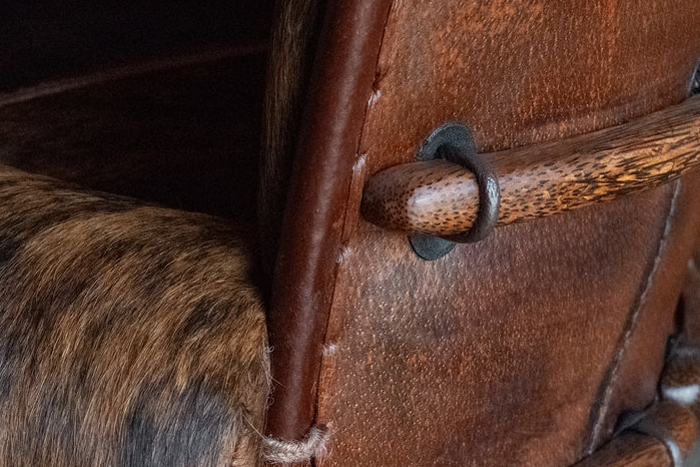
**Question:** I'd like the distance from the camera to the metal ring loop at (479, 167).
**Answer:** 70.9 centimetres.

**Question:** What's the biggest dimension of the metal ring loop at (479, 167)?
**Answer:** 5.0 centimetres.

